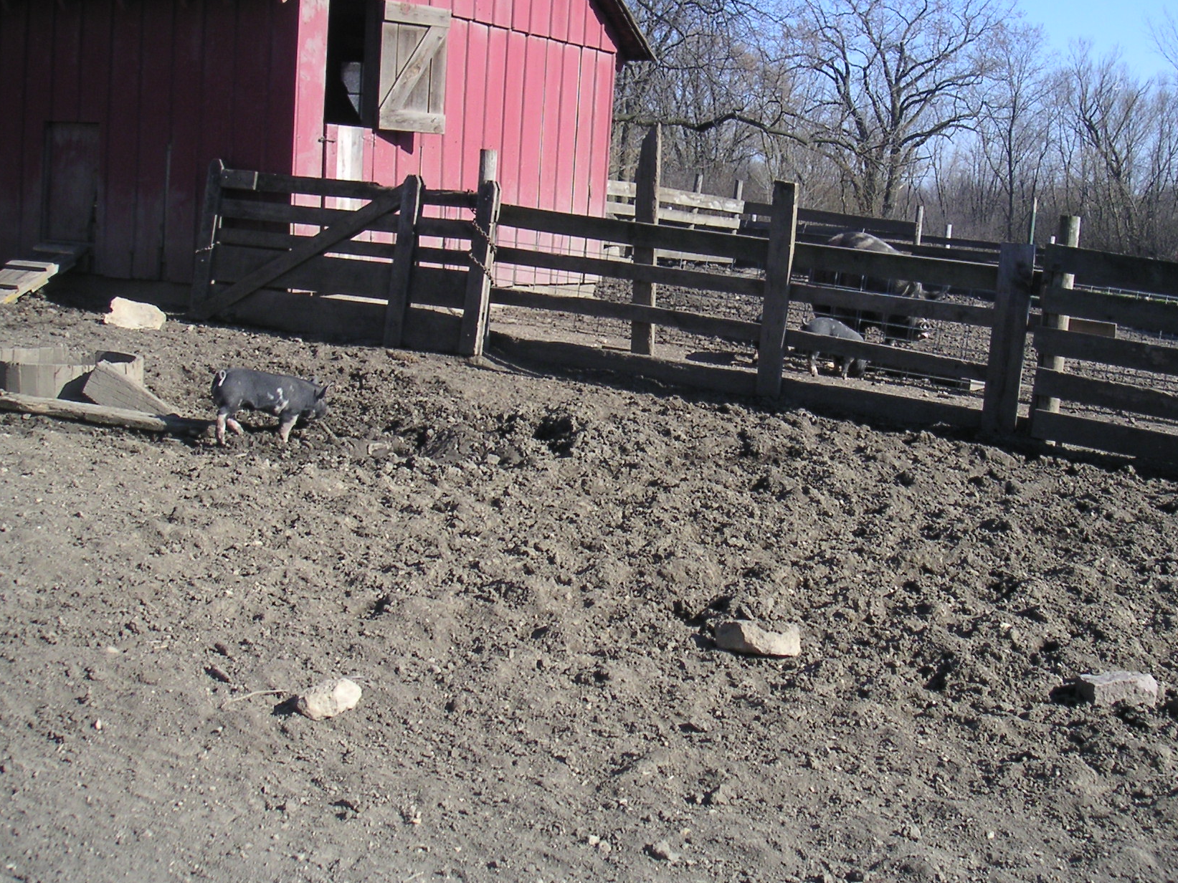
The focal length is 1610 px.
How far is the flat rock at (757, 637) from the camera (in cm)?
481.5
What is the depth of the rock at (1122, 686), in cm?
446.3
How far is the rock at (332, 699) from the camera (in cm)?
420.9
